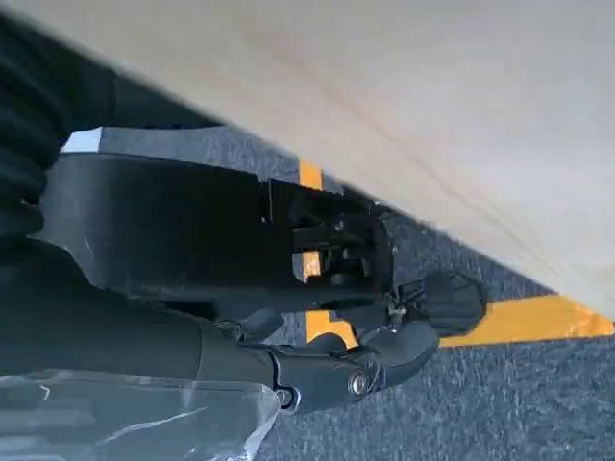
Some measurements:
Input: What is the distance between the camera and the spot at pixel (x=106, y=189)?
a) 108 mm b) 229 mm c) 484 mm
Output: b)
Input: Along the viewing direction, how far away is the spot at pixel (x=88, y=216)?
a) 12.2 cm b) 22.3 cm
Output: b)
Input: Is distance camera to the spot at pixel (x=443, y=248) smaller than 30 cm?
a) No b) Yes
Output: a)
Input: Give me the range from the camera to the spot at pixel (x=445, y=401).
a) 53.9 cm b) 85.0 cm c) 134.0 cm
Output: a)
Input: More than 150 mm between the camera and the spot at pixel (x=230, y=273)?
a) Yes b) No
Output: a)
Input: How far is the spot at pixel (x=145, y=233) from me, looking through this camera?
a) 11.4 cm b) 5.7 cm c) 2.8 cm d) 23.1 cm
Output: d)
